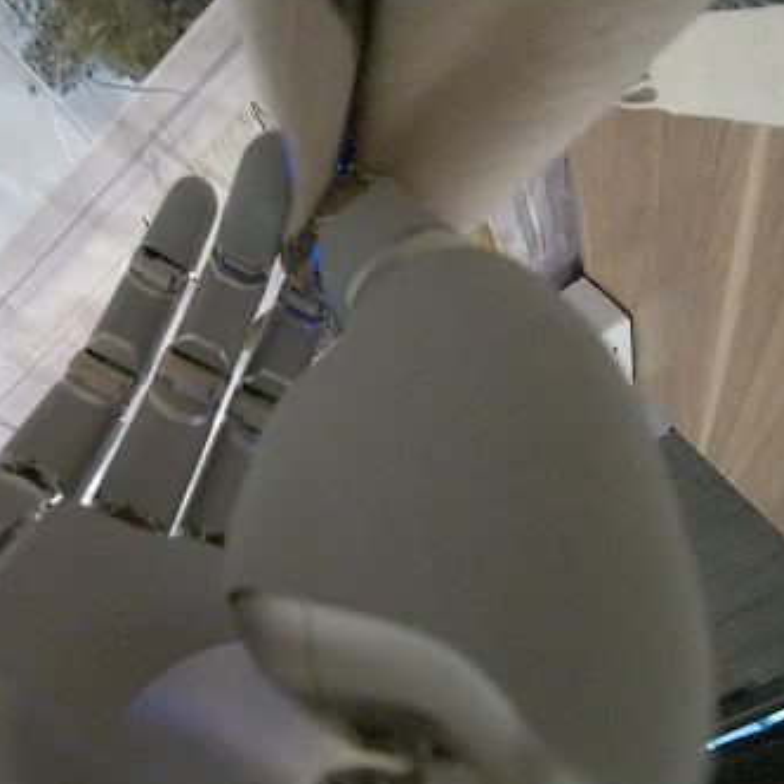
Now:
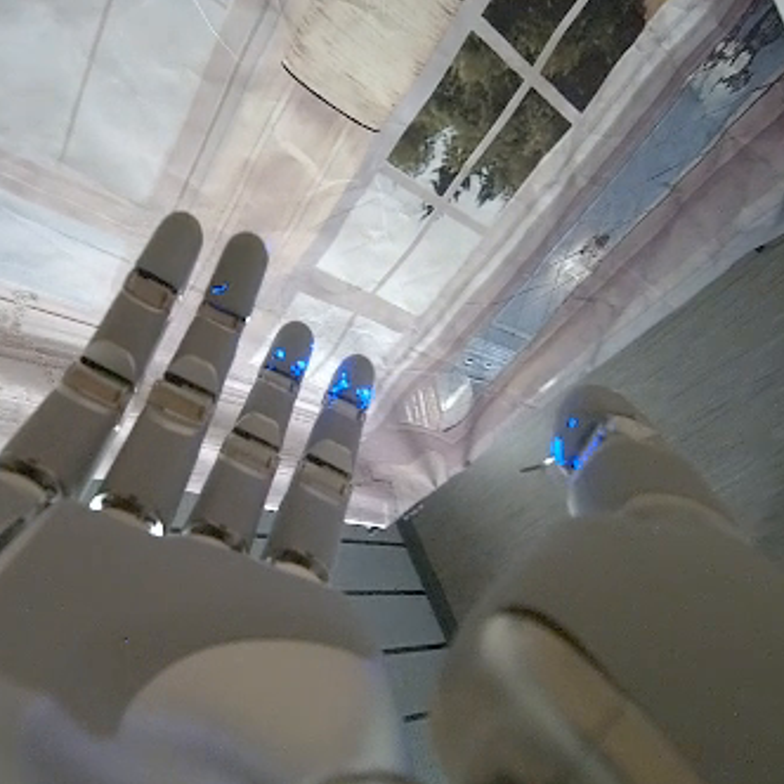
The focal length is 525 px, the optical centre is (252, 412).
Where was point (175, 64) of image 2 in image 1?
[17, 175]
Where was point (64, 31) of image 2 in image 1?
out of view
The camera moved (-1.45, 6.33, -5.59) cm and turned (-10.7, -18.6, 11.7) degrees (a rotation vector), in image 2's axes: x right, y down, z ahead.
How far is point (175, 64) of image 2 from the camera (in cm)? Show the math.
In image 1: (17, 175)
Lens distortion: small, but non-square pixels can throw off triangulation
Depth by eye: about 40.5 cm
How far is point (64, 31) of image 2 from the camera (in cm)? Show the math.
In image 1: out of view, so can't triangulate
Depth by eye: about 37.5 cm
